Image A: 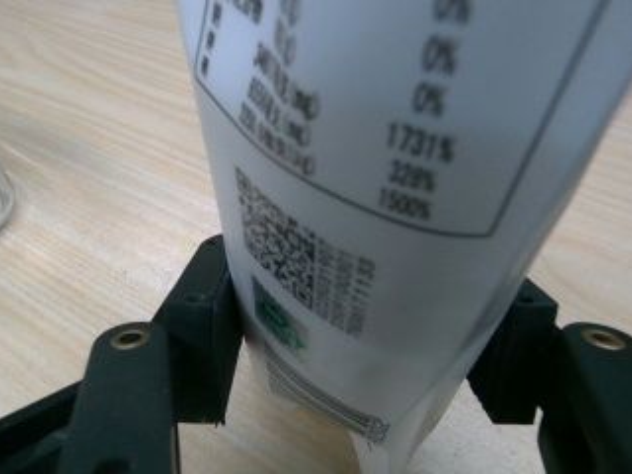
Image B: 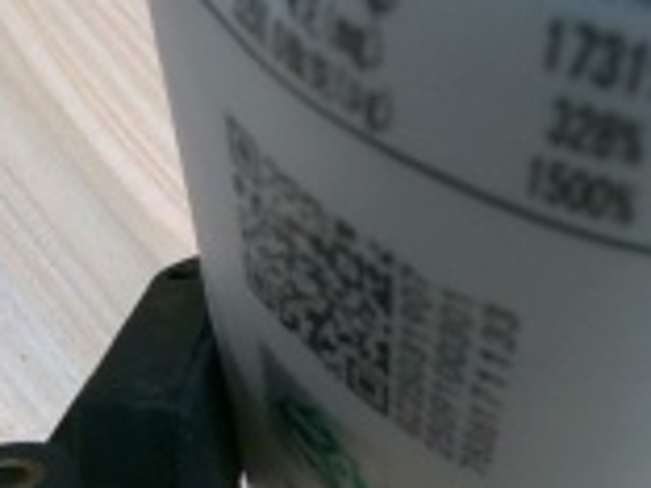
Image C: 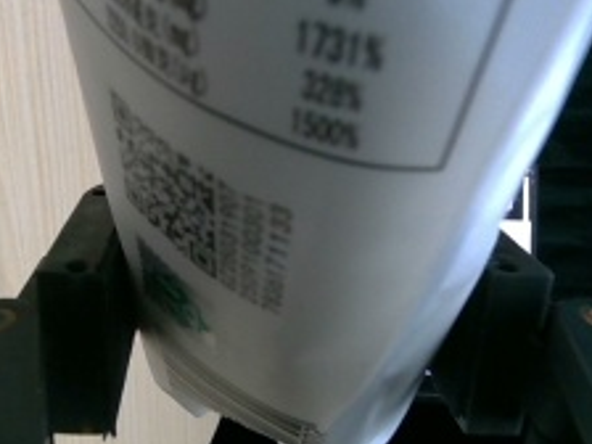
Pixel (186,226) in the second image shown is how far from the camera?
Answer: Looks like 26.5 cm.
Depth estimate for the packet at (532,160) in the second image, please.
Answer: It's about 4.5 cm away.
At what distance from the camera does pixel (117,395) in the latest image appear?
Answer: I'd estimate 8.0 cm.
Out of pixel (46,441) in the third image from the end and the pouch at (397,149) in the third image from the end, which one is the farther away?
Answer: Probably pixel (46,441) in the third image from the end.
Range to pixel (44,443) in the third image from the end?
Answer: About 6.1 cm.
